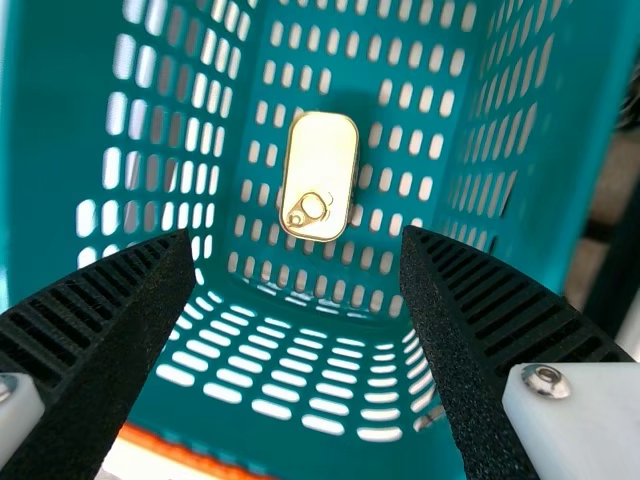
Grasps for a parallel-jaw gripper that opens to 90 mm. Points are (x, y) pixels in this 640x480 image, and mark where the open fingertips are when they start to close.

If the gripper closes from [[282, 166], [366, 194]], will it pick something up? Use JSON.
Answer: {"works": true}

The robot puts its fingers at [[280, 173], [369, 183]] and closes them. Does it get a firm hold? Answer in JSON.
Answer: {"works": true}

